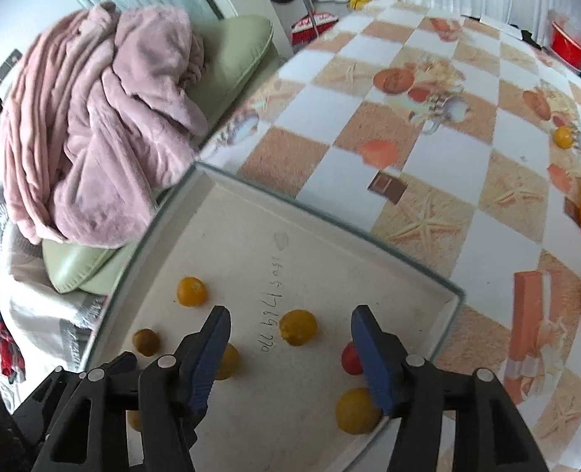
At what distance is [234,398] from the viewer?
0.14 m

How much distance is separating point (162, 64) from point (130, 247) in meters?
0.44

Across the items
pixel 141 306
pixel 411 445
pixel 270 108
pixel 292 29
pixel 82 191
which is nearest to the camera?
pixel 411 445

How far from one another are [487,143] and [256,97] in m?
0.23

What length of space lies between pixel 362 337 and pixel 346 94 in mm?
219

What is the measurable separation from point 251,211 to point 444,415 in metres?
0.20

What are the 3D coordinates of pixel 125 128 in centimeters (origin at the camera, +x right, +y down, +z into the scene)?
(-32.9, -21.9, 40.0)

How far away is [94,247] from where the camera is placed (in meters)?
0.48

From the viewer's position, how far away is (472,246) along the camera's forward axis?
5.43 inches

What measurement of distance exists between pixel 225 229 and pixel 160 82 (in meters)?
0.38

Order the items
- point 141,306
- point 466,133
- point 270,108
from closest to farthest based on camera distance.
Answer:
point 466,133, point 141,306, point 270,108

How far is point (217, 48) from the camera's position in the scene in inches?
21.09

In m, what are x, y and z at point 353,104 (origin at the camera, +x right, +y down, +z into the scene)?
(0.059, -0.124, 0.212)

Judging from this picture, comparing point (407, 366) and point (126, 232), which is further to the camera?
point (126, 232)

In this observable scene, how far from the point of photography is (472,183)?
15.2cm

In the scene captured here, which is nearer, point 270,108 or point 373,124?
point 373,124

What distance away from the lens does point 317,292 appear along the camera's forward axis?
0.516 ft

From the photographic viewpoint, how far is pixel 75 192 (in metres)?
0.39

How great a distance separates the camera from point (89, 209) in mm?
414

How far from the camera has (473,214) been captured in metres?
0.14

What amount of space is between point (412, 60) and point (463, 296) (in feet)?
0.86

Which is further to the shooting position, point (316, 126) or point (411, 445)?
point (316, 126)

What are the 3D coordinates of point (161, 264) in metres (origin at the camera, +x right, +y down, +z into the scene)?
(-0.115, 0.024, 0.206)
